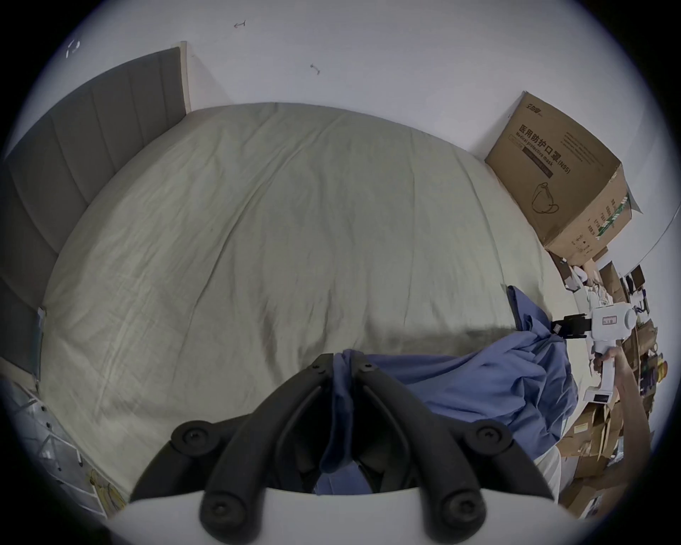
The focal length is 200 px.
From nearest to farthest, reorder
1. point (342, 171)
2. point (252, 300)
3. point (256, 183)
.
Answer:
1. point (252, 300)
2. point (256, 183)
3. point (342, 171)

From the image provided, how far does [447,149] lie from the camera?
65.9cm

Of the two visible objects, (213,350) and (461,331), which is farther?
(461,331)

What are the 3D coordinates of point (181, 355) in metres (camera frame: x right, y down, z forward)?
(-0.179, 0.092, 0.168)

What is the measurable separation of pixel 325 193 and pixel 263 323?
9.39 inches

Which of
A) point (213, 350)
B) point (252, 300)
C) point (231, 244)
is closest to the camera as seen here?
point (213, 350)

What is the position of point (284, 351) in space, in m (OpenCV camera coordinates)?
(-0.060, 0.083, 0.199)

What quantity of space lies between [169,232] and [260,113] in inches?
22.53

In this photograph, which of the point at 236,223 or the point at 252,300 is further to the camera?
the point at 236,223

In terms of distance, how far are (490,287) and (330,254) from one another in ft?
0.972

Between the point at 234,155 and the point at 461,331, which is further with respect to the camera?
the point at 234,155

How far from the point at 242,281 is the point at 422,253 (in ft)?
0.873

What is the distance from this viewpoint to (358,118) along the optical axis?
24.10 inches

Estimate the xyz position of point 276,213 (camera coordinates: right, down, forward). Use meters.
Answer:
(-0.099, -0.092, 0.290)

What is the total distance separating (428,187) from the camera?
0.424 meters

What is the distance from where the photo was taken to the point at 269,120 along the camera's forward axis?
0.488m

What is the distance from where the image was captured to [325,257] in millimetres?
266

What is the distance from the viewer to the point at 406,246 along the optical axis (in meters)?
0.306

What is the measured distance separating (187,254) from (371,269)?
10.20 inches

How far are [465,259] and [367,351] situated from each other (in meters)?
0.256

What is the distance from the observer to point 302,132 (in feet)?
1.505

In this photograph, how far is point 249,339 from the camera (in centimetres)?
19.7

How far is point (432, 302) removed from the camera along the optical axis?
0.867 feet
